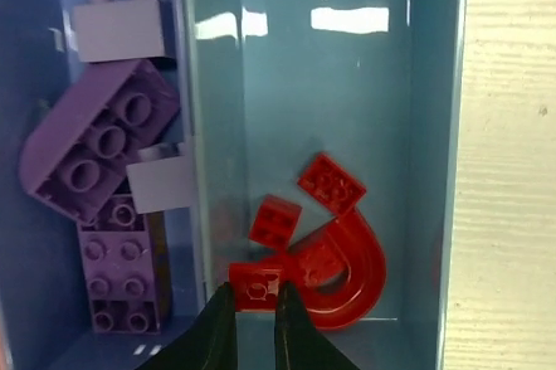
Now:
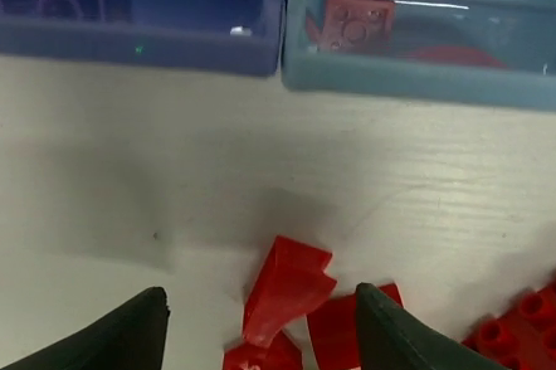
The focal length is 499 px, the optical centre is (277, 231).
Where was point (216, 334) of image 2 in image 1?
out of view
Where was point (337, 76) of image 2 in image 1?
moved
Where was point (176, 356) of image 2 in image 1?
out of view
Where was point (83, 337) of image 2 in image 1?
on the gripper
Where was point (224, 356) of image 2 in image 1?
out of view
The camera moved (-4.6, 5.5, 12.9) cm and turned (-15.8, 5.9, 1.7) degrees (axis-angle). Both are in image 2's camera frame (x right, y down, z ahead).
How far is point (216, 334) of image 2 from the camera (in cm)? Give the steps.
Match in image 1: out of view, so can't triangulate
Depth ≈ 17.7 cm
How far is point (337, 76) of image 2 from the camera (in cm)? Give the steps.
Match in image 1: it moved, so can't triangulate
Depth ≈ 5.6 cm
